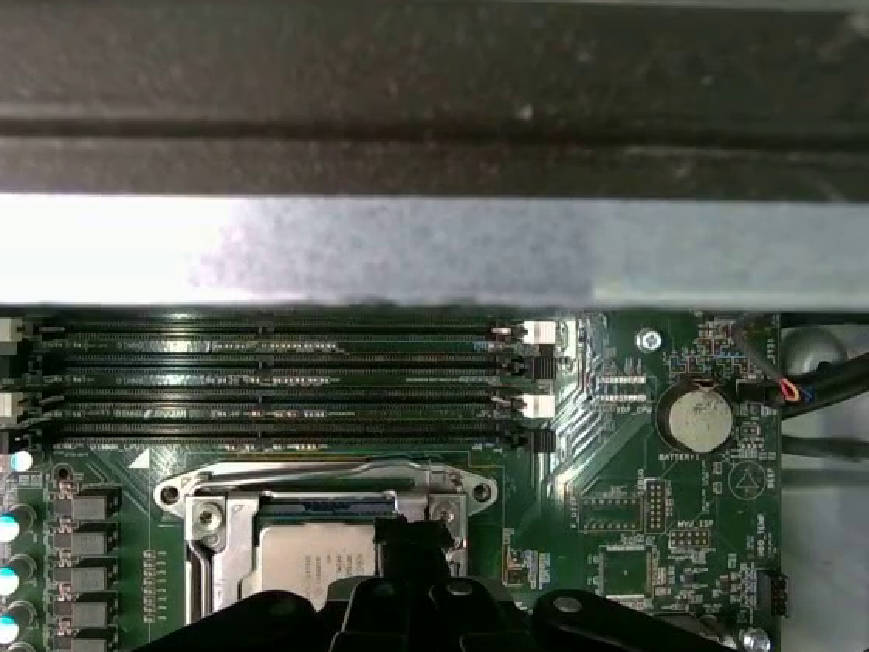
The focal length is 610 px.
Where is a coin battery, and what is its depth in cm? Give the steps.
Location: (696, 422)
Edge pixels: (656, 405), (733, 424)
Apparent size = √((733 - 656)² + (424 - 405)²) = 79 px
True size ≈ 2.3 cm
Distance = focal length × true size / apparent size = 610 × 2.3 / 79 = 17.8 cm
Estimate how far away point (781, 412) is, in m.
0.204
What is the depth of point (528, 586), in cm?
18.8
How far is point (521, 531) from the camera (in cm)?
18.8
